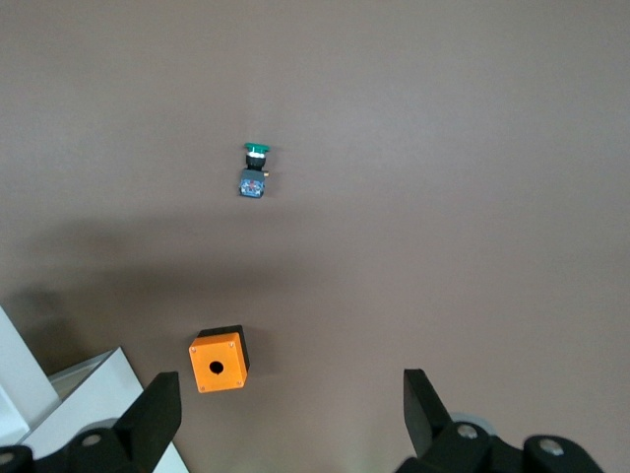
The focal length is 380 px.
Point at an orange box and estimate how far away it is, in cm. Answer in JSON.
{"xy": [220, 359], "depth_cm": 58.4}
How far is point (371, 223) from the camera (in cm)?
60.8
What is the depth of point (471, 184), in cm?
59.6
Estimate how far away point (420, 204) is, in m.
0.602
